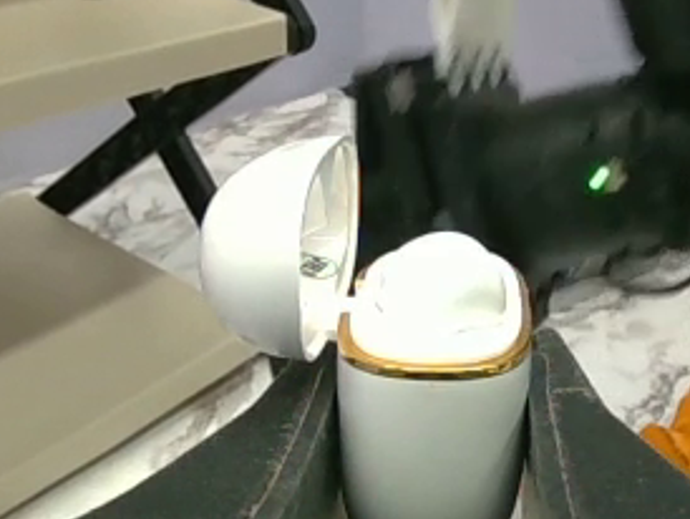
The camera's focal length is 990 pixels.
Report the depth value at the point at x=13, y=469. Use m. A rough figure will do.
0.52 m.
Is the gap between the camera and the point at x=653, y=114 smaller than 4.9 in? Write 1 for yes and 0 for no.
0
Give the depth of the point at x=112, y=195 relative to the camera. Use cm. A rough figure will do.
82 cm.
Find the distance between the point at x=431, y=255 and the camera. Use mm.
114 mm.
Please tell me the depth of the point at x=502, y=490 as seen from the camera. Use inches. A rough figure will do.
4 in.
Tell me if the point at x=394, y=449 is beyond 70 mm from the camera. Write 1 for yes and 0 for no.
1
